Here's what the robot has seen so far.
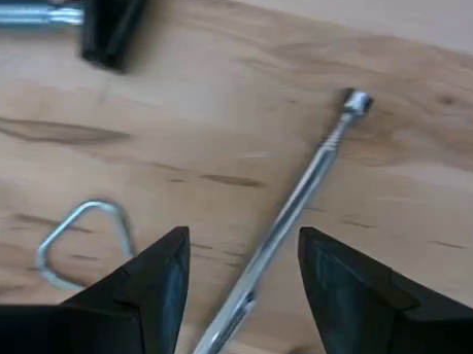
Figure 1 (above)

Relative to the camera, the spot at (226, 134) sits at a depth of 131 mm.
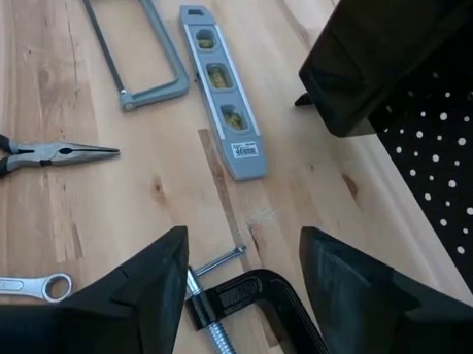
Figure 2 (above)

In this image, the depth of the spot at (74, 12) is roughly 348 mm.
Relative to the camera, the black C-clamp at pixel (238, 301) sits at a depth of 242 mm.
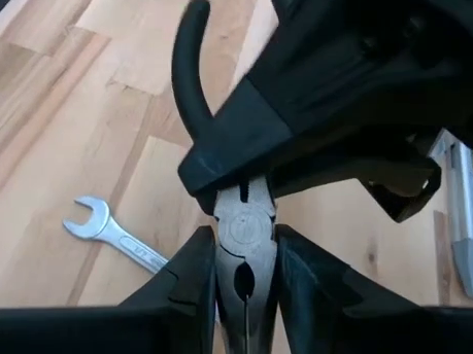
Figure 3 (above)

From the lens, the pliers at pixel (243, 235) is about 95 mm away.
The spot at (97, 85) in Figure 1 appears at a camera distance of 130 mm.
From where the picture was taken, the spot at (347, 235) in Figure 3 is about 236 mm away.
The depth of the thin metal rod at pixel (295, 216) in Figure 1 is 135 mm.
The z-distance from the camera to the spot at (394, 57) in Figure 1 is 122 mm.
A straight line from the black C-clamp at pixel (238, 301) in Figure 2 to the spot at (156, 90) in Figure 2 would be 206 mm long.
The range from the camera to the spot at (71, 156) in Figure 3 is 208 mm.
